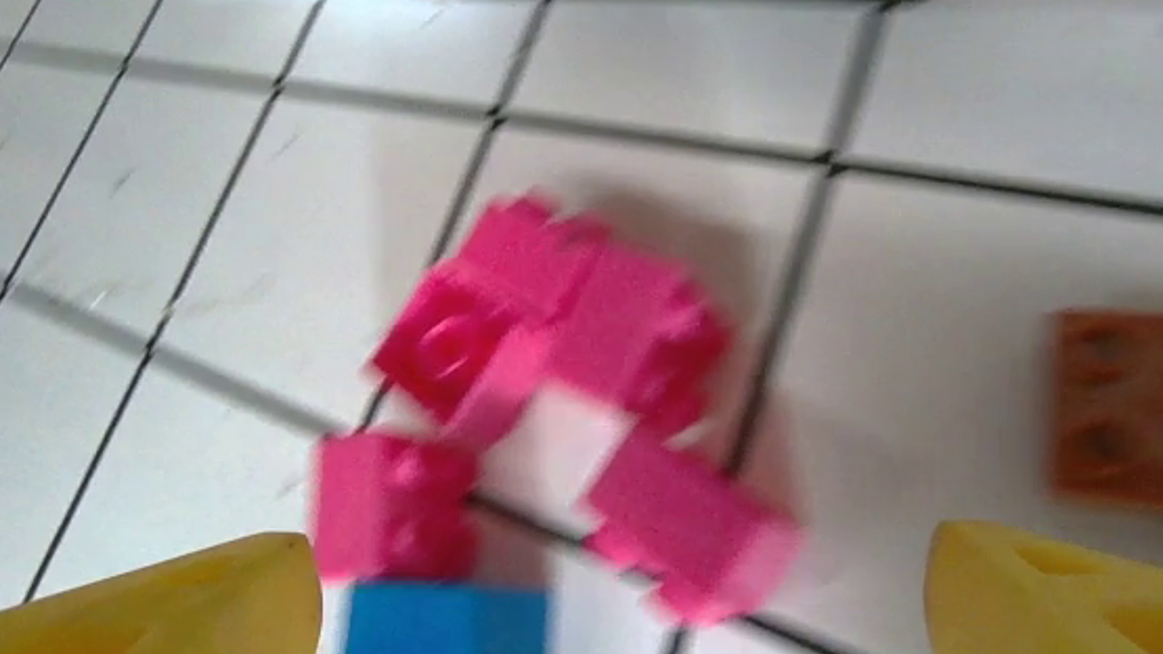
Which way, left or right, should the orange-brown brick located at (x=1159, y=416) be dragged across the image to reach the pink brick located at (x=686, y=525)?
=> left
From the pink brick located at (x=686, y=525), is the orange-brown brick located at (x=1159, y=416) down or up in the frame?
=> up
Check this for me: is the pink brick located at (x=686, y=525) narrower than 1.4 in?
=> Yes.
